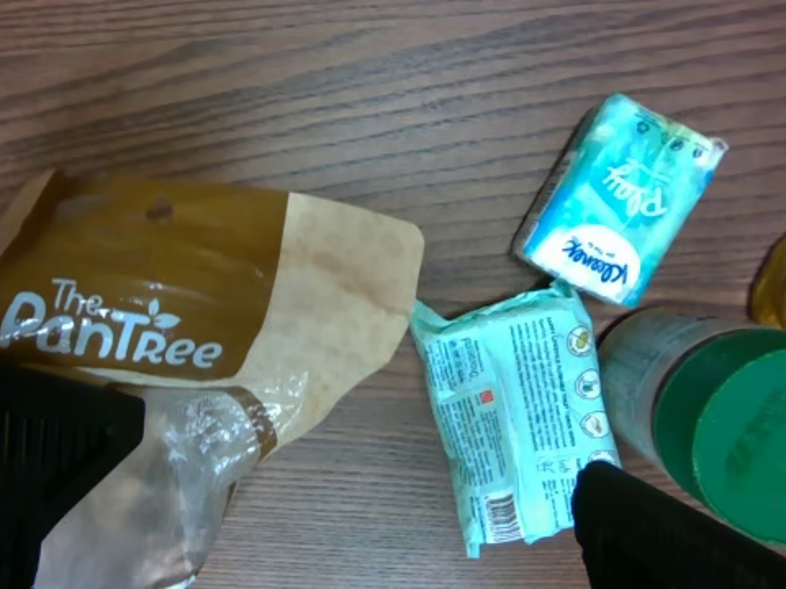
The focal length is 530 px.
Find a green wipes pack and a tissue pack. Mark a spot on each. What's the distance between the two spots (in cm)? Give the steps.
Green wipes pack: pixel (514, 411), depth ≈ 22.9 cm
Tissue pack: pixel (616, 197), depth ≈ 21.3 cm
Gap in the image plane ≈ 9.7 cm
Depth gap = 22.9 − 21.3 = 1.6 cm
Distance = √(gap in the image plane² + depth gap²) = √(9.7² + 1.6²) = 9.8 cm
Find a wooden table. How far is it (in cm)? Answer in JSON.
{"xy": [343, 98], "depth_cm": 24.4}
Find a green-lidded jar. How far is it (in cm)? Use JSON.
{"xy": [752, 432], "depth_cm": 16.4}
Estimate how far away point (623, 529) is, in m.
0.08
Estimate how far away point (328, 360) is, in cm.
16.3
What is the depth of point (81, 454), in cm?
13.5
